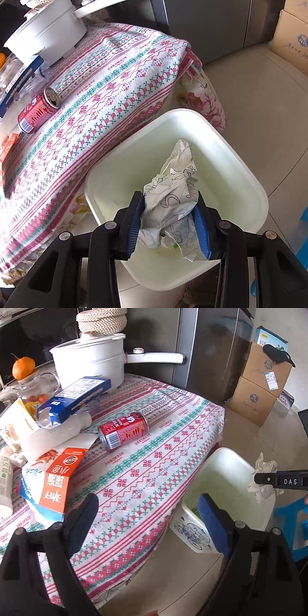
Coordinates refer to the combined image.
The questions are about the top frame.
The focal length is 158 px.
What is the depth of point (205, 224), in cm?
7.8
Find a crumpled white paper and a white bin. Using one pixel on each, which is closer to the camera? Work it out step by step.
Crumpled white paper: pixel (175, 196), depth ≈ 9.3 cm
White bin: pixel (249, 172), depth ≈ 19.6 cm
Compare the depths: 9.3 < 19.6
Closer to the camera: crumpled white paper
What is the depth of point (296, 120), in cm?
47.0
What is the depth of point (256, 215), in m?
0.185
